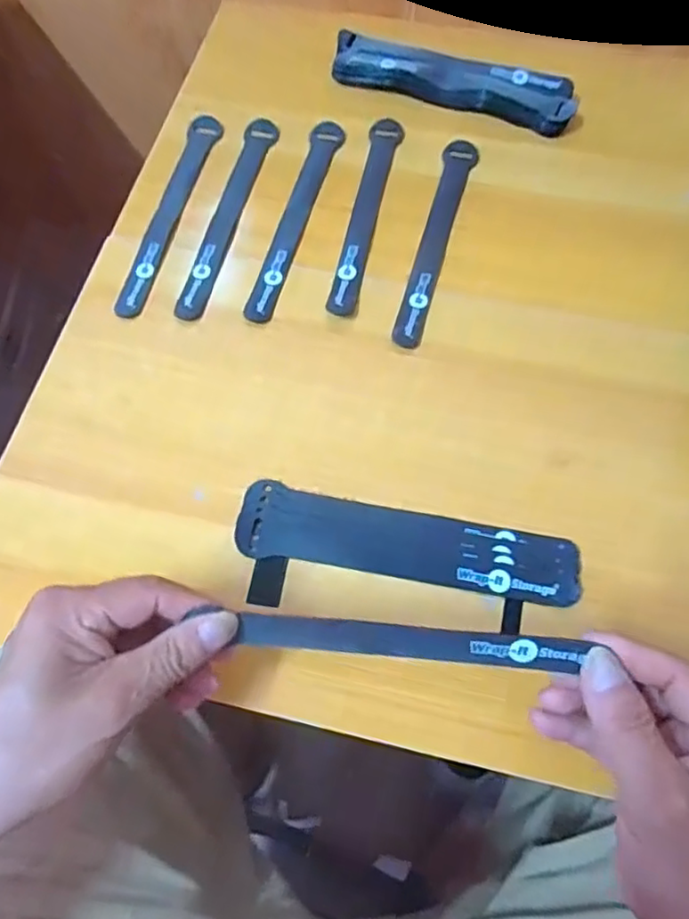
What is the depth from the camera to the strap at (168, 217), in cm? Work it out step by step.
Edge pixels: (212, 117), (119, 317)
True size across the view: about 17.0 cm
Size in the image = sqrt((212 - 119)^2 + (317 - 117)^2) = 221 px
Focal length: about 610 px
Distance = focal length * true size / size in the image = 610 * 17.0 / 221 = 46.9 cm
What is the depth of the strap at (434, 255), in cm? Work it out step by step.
Edge pixels: (466, 140), (400, 346)
True size across the view: about 16.1 cm
Size in the image = sqrt((466 - 400)^2 + (346 - 140)^2) = 216 px
Distance = focal length * true size / size in the image = 610 * 16.1 / 216 = 45.5 cm
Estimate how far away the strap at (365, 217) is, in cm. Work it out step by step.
Edge pixels: (390, 119), (337, 316)
True size across the view: about 15.6 cm
Size in the image = sqrt((390 - 337)^2 + (316 - 119)^2) = 204 px
Distance = focal length * true size / size in the image = 610 * 15.6 / 204 = 46.6 cm
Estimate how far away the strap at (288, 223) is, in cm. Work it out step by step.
Edge pixels: (333, 122), (251, 322)
True size across the view: about 16.6 cm
Size in the image = sqrt((333 - 251)^2 + (322 - 122)^2) = 216 px
Distance = focal length * true size / size in the image = 610 * 16.6 / 216 = 46.9 cm
